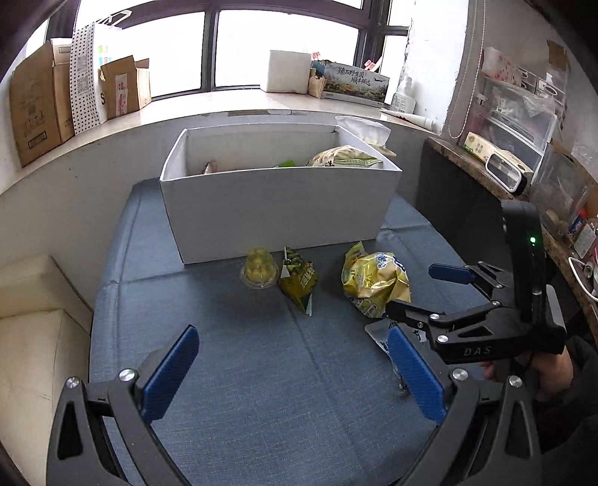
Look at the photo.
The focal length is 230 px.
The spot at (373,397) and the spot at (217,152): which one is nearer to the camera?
The spot at (373,397) is nearer.

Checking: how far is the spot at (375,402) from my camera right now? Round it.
It's 18 cm away.

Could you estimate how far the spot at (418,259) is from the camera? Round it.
33 cm.

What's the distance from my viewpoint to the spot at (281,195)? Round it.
Somewhere near 24 cm.

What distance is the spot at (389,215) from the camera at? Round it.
I'd say 40 cm.

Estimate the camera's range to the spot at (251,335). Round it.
Somewhere near 22 cm.

